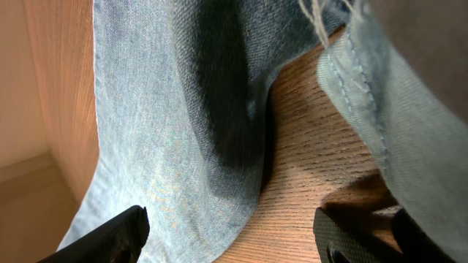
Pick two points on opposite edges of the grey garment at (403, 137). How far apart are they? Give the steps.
True span ≈ 2.2 cm
Edges: (376, 159), (444, 105)
Span in pixels = √((444 - 376)² + (159 - 105)²) = 87 px
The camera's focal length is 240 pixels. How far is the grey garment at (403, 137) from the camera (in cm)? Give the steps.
Depth = focal length · true span / span in pixels = 240 · 2.2 / 87 = 6.1 cm
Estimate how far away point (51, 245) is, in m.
0.824
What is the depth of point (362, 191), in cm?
8.1
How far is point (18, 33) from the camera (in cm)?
33.6
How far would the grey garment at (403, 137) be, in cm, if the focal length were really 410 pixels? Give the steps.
Depth = focal length · true span / span in pixels = 410 · 2.2 / 87 = 10.4 cm
